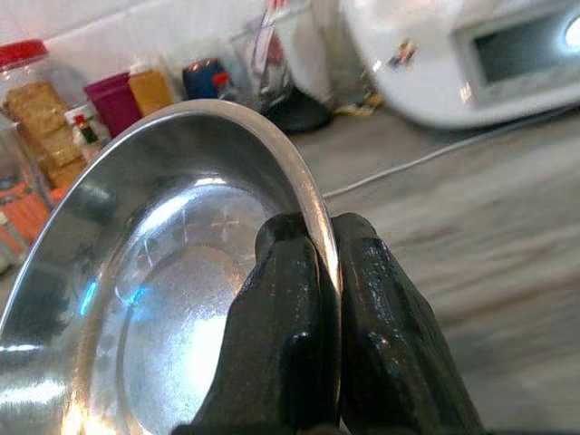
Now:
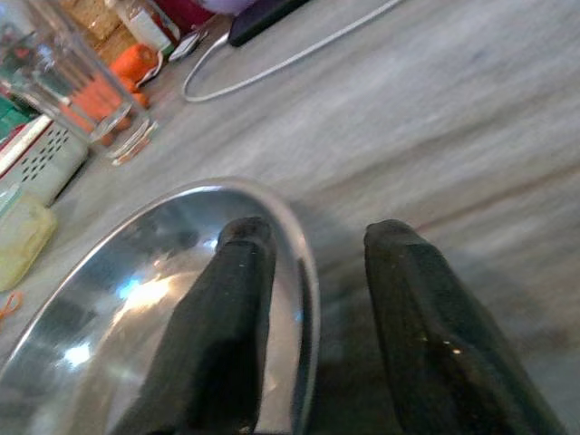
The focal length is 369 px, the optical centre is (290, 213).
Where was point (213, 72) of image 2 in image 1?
hidden
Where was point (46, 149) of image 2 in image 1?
out of view
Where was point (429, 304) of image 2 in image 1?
on the gripper
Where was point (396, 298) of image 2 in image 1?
on the gripper
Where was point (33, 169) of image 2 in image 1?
out of view
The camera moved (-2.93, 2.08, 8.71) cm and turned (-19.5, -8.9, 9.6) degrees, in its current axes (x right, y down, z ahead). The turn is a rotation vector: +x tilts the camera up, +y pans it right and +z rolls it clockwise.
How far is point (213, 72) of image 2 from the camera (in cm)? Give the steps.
Match in image 1: hidden, so can't triangulate
Depth ≈ 32.3 cm
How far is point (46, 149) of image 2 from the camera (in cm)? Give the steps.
Match in image 1: out of view, so can't triangulate
Depth ≈ 38.6 cm
